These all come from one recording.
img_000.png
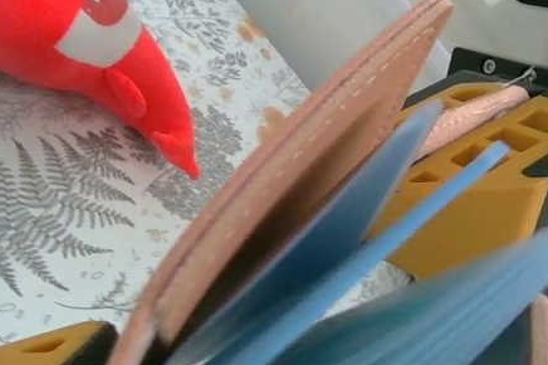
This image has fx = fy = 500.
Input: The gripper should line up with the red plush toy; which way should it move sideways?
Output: left
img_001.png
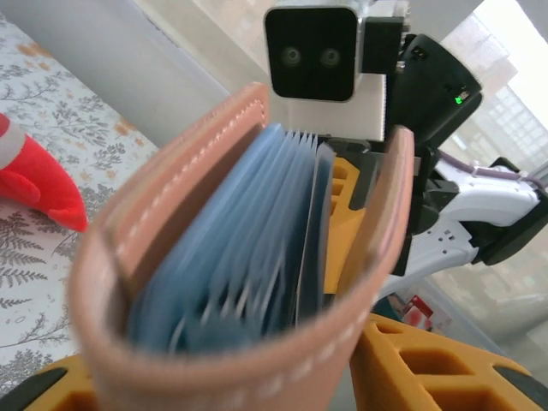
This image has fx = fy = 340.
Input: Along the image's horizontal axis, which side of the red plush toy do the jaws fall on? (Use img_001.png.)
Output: right
